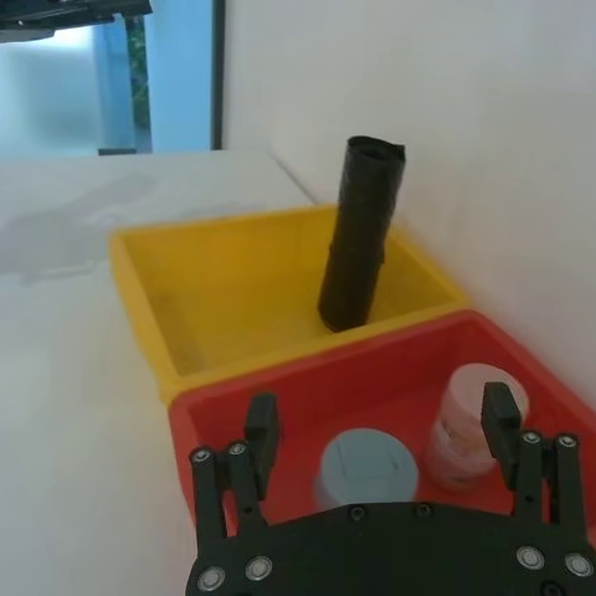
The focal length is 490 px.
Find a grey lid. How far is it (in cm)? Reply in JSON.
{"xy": [368, 466], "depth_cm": 24.7}
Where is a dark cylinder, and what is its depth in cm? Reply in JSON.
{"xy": [374, 160], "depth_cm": 34.0}
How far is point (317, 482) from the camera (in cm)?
25.4
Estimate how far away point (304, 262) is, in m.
0.487
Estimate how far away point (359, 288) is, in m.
0.406
